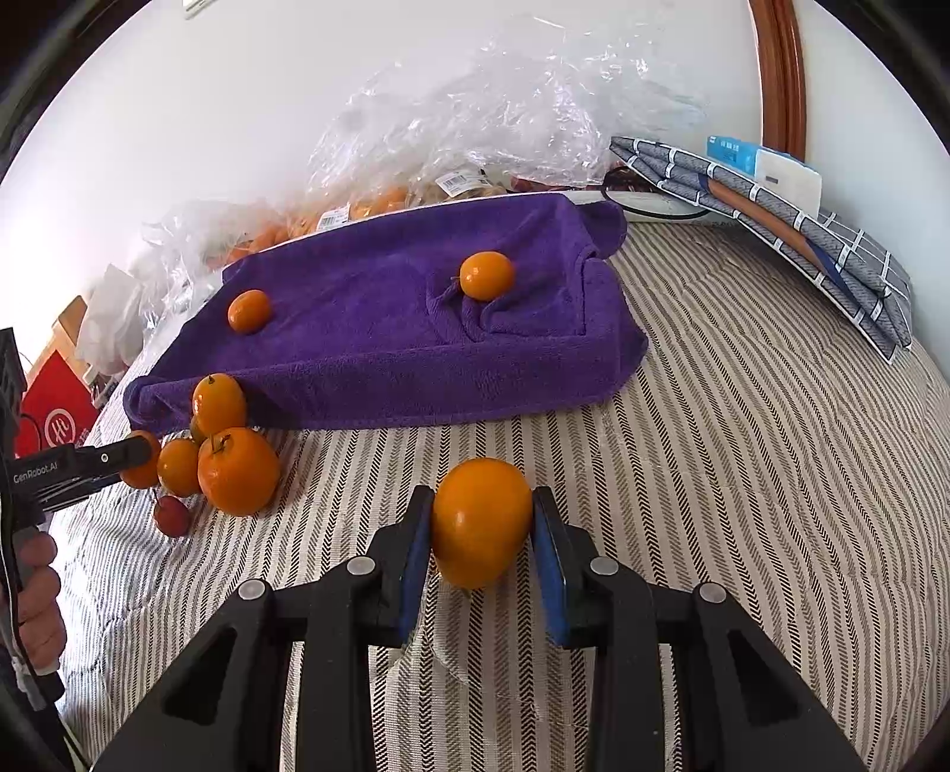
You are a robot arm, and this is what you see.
To reach the quilted striped cover at (763, 456) from the image centre, should the gripper move towards or away from the image's right edge?
towards

Turning the image 90 degrees counterclockwise, in which half would the quilted striped cover at (763, 456) land, bottom or top?
top

